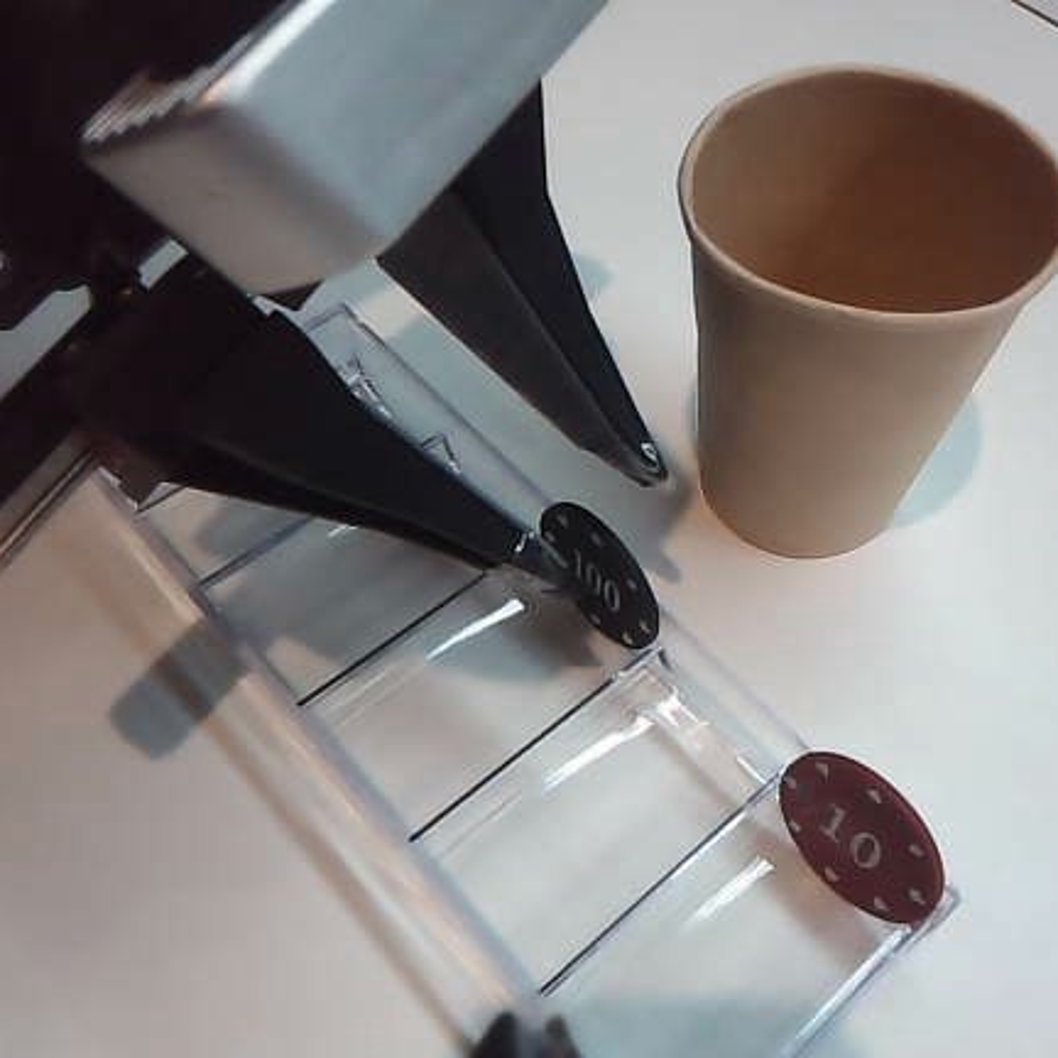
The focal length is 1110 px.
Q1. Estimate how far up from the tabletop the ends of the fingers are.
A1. 13.4 cm.

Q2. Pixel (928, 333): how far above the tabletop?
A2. 8.9 cm.

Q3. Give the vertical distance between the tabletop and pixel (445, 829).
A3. 0.0 cm.

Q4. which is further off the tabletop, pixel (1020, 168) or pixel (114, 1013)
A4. Pixel (1020, 168).

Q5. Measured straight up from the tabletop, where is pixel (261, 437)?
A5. 9.4 cm.

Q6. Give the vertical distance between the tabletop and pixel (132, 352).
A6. 11.2 cm.

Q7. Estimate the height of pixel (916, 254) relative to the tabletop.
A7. 5.7 cm.

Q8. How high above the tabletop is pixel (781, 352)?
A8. 7.7 cm.

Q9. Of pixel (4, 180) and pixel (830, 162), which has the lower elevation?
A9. Pixel (830, 162).

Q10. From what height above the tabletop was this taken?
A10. 23.5 cm.

